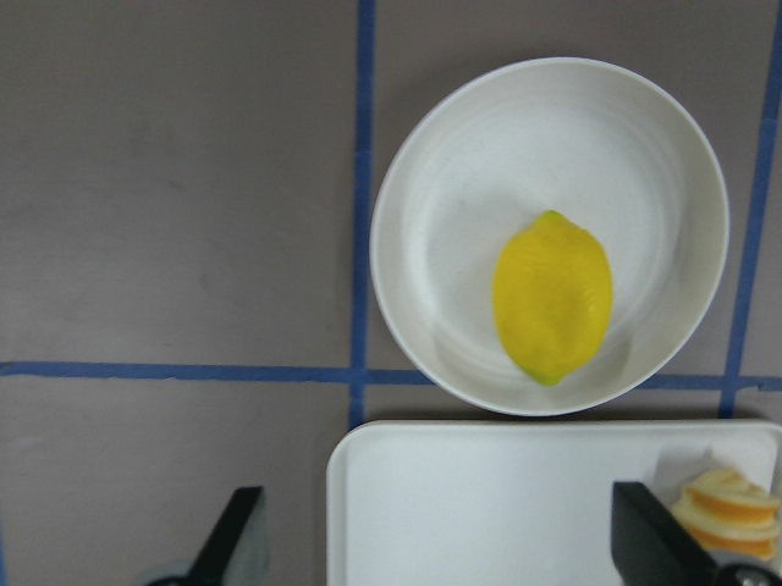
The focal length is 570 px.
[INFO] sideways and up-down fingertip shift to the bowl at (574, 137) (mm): 91 right, then 128 up
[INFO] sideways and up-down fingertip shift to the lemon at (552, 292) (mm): 69 right, then 43 up
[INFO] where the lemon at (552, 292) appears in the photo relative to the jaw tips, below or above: above
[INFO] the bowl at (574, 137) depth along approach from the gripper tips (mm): 180
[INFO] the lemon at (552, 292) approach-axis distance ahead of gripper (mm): 135
